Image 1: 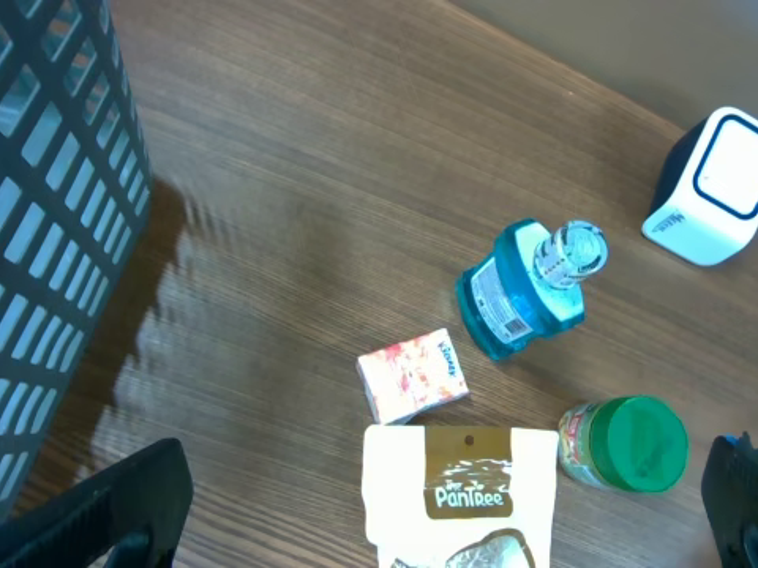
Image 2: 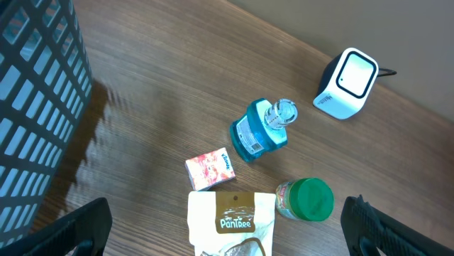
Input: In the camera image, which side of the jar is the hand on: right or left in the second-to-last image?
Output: left
